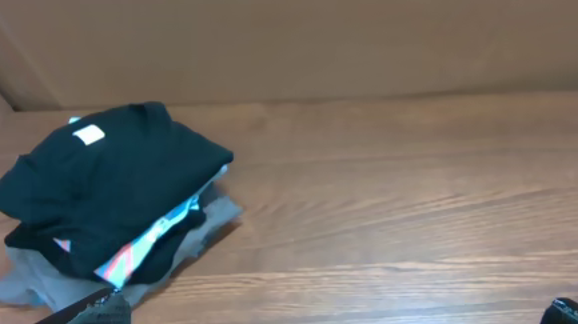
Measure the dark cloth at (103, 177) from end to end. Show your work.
Physical span ≈ 25.4 cm
Opposite edges: (17, 247), (173, 122)
Apparent span = sqrt((173 - 17)^2 + (247 - 122)^2) = 200 px
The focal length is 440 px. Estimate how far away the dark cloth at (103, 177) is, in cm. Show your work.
Distance from the camera = focal length * physical span / apparent span = 440 * 25.4 / 200 = 55.9 cm
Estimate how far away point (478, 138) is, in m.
0.83
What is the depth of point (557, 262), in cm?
66.2
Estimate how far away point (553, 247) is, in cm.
67.7
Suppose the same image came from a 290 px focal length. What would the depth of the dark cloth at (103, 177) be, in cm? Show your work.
Distance from the camera = focal length * physical span / apparent span = 290 * 25.4 / 200 = 36.8 cm
